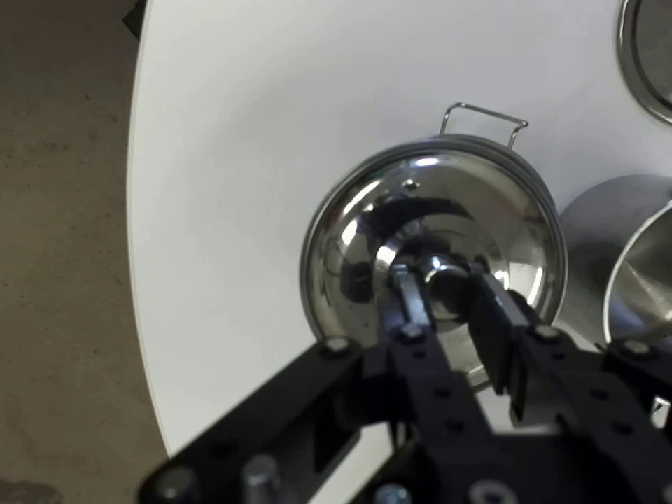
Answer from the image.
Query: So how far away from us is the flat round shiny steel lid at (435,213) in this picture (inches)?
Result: Close to 7.0 inches.
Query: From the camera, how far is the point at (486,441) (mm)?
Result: It's 86 millimetres away.
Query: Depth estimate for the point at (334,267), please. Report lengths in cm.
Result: 18.5 centimetres from the camera.
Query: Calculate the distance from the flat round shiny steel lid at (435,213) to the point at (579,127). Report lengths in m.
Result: Around 0.129 metres, point to point.
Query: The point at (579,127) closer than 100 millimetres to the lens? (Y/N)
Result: N
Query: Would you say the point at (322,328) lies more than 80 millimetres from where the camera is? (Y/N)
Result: Y
